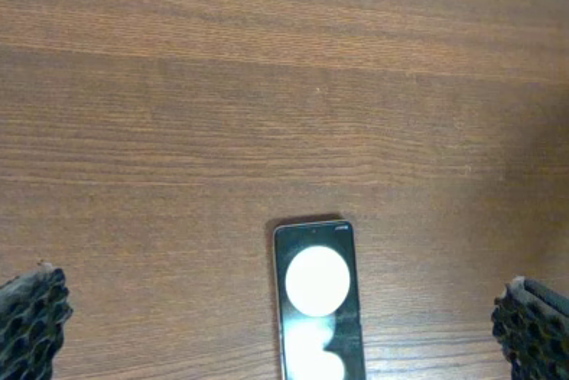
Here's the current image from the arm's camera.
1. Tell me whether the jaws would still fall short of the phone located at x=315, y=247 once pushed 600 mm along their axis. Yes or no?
no
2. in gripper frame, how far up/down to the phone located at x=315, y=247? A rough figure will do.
19 cm down
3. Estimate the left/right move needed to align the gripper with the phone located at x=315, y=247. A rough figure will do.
2 cm to the right
